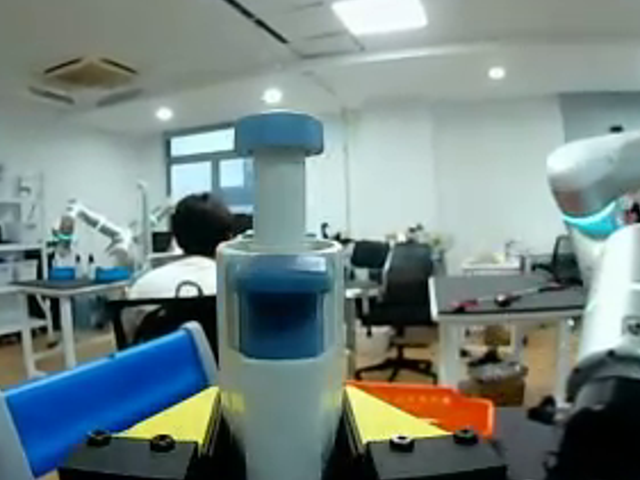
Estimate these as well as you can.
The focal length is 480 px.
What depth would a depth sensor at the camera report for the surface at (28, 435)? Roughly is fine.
About 1 ft.
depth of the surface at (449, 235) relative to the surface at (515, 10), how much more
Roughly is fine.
Around 7 ft, I think.
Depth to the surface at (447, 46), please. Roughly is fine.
12 ft or so.
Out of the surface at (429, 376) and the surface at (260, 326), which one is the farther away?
Probably the surface at (429, 376).
